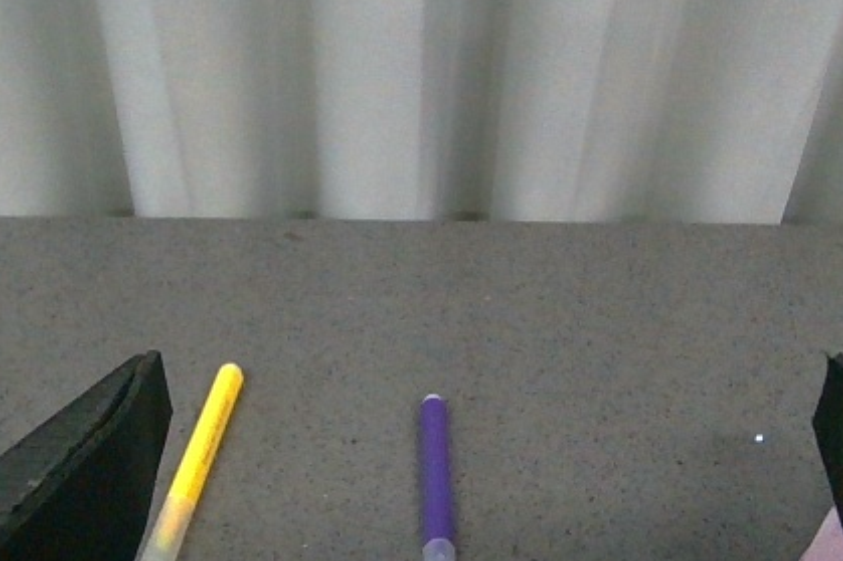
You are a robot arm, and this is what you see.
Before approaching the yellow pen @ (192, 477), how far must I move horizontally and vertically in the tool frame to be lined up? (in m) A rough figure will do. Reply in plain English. The in-plane displacement from the gripper axis to the yellow pen @ (192, 477) amounts to 0.12m left and 0.25m down.
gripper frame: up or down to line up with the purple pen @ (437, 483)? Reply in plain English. In the tool frame, the vertical direction toward the purple pen @ (437, 483) is down.
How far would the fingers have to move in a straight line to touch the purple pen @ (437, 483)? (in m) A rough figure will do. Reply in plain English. The gap between the jaw tips and the purple pen @ (437, 483) is about 0.33m.
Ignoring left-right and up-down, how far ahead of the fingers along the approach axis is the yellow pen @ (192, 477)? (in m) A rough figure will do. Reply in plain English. The gripper's remaining advance to be level with the yellow pen @ (192, 477) is 0.21m.
